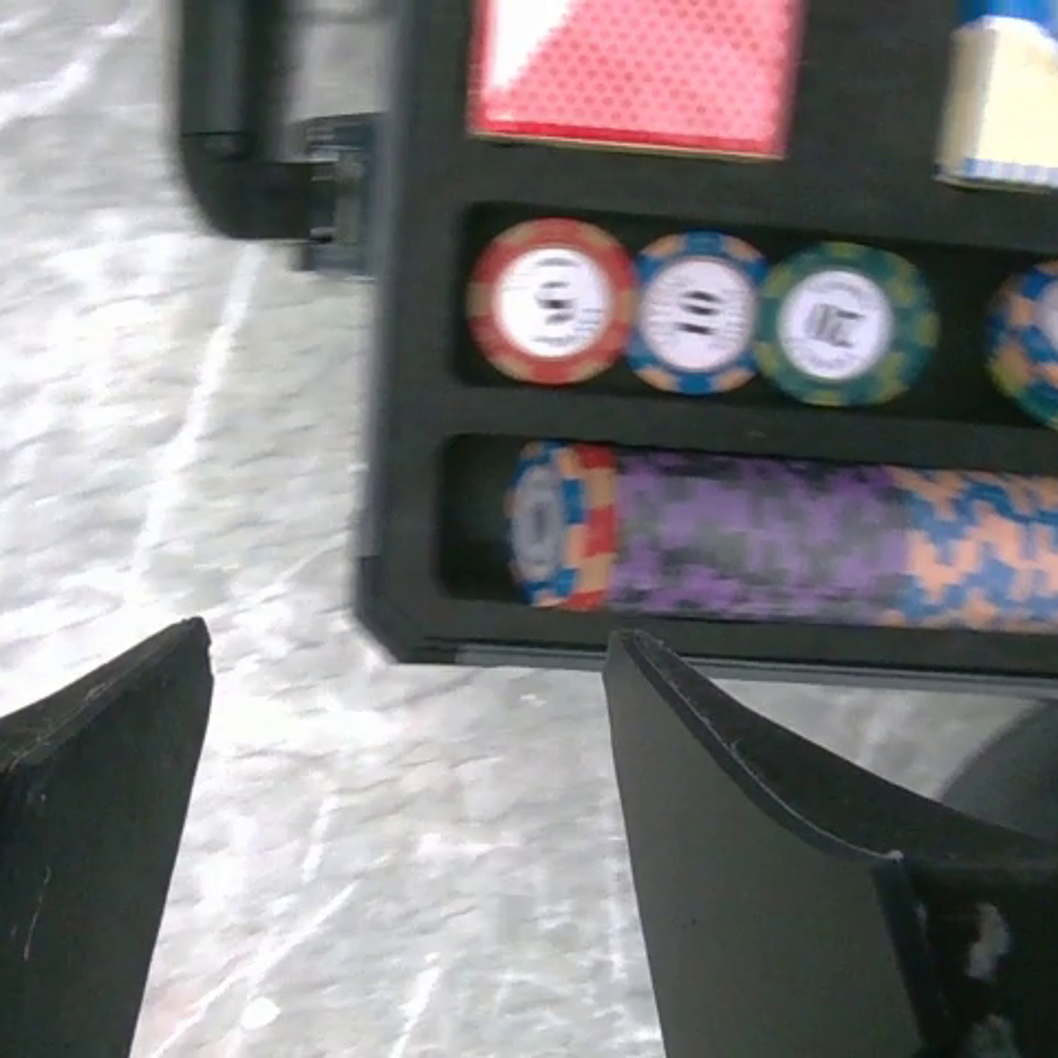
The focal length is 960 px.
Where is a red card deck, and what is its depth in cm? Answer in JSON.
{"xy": [633, 76], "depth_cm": 19.9}
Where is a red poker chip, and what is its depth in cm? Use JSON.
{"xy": [556, 274], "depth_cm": 23.1}
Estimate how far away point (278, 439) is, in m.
0.273
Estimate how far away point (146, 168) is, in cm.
25.7
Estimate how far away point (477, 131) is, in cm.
20.2
